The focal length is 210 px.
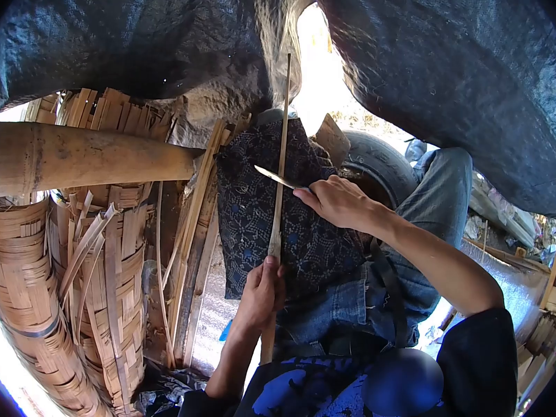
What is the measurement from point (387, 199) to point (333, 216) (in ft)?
1.52

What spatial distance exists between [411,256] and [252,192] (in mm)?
274

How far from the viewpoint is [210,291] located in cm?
54.2

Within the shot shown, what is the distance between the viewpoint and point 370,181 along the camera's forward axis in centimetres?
72.4

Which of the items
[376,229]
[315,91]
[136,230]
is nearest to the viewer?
[376,229]

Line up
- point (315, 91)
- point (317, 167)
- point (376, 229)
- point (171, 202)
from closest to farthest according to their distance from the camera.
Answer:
point (376, 229), point (317, 167), point (171, 202), point (315, 91)

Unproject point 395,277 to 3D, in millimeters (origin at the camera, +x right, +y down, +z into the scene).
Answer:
(207, 123, 323)

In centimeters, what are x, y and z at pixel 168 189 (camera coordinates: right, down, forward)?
(-32.2, -5.3, 56.9)

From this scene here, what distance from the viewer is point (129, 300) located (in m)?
0.43

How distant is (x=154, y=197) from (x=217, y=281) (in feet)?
1.00

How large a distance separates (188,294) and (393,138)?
1.11 m

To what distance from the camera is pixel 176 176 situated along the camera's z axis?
407 millimetres

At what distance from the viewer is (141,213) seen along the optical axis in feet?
1.46

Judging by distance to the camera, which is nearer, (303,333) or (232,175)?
(303,333)

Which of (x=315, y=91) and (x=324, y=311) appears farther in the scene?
(x=315, y=91)

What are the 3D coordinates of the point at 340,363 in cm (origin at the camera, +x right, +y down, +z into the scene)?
(8.6, 21.4, 22.7)

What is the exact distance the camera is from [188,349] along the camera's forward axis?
56.6 centimetres

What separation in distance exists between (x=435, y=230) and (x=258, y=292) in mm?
340

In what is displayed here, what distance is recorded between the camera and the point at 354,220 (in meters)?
0.30

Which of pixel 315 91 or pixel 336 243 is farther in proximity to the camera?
pixel 315 91

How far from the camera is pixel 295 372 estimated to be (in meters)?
0.21

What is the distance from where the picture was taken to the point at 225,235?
15.75 inches

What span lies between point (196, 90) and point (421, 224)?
68.0 centimetres
